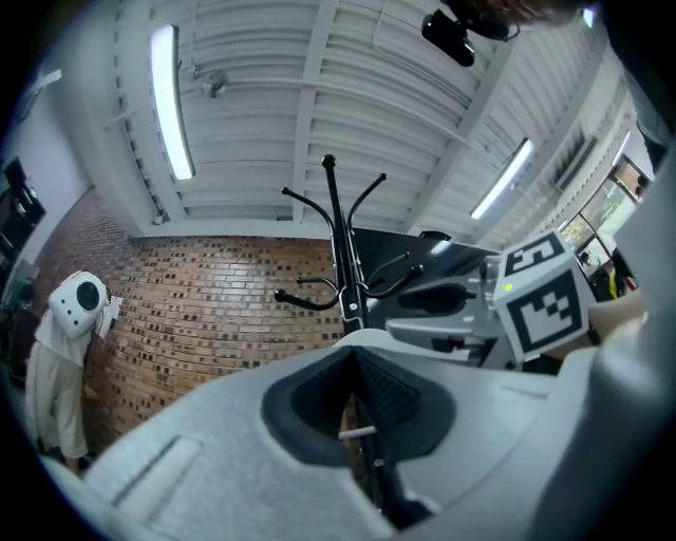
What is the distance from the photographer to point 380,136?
3.802ft

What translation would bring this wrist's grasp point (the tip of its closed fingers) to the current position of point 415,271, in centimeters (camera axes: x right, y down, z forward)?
(10.2, -5.1, 12.5)

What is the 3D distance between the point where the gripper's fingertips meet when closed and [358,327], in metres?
0.14

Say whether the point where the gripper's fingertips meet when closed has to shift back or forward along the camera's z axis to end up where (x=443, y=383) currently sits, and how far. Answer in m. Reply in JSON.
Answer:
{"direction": "back", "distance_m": 0.059}

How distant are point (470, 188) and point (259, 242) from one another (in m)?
2.60

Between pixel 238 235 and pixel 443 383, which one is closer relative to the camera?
pixel 443 383

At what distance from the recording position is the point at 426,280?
1.594 feet

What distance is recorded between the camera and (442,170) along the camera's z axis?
134.8cm

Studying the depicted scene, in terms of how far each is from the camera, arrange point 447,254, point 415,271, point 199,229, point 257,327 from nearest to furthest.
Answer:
point 415,271, point 447,254, point 257,327, point 199,229

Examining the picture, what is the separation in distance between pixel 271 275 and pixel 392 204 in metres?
1.56

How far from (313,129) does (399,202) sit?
124.0 cm

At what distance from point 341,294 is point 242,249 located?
1.39 m

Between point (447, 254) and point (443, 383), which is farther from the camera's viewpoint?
point (447, 254)

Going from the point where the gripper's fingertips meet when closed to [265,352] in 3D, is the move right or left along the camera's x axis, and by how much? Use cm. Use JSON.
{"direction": "left", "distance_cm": 52.8}

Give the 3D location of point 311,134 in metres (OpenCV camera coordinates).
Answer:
(-0.283, -1.139, 1.092)

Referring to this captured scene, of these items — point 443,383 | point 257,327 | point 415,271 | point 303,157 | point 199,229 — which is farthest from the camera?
point 199,229

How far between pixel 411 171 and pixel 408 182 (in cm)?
12.9

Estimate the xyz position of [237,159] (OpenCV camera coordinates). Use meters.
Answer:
(-0.995, -1.025, 1.133)

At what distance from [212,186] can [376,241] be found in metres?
1.83

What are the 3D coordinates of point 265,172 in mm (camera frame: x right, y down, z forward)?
(-764, -939, 1311)

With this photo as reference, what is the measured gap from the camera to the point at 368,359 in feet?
0.28

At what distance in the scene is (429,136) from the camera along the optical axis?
1155 mm

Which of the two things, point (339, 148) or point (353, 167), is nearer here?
point (339, 148)

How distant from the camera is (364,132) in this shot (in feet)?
3.69

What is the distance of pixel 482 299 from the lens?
0.12 m

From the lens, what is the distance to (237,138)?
3.243ft

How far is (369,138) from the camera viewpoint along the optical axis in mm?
1172
